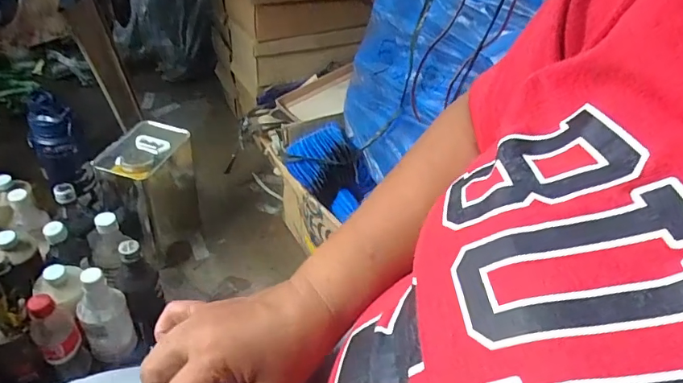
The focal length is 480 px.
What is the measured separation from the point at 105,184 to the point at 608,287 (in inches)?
33.74

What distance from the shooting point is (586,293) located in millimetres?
152

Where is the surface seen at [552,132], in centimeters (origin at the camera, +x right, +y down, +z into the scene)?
(8.8, -2.5, 20.0)

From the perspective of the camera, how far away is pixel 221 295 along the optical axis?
91.2 centimetres

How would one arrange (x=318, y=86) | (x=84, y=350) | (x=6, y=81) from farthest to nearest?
(x=6, y=81) > (x=318, y=86) > (x=84, y=350)

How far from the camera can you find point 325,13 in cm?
104.9

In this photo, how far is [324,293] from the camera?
0.309 meters

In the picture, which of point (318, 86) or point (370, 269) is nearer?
point (370, 269)

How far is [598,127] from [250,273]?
84.6cm

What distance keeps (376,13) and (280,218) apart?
1.588 feet

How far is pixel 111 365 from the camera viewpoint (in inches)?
30.90

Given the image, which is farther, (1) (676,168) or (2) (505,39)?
(2) (505,39)

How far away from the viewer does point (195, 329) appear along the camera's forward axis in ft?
0.955

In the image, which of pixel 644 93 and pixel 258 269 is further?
pixel 258 269

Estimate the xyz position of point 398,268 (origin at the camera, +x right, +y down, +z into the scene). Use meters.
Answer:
(0.037, 0.050, 0.316)

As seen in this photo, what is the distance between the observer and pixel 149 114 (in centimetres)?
135.6

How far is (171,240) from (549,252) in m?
0.908

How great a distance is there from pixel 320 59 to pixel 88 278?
2.285 ft

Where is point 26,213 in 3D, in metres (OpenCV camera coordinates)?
(-0.531, 0.037, 0.811)

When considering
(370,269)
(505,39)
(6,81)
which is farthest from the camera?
(6,81)

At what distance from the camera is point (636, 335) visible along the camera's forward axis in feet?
0.458

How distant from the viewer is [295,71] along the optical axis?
1.125m

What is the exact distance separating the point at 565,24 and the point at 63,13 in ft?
2.884
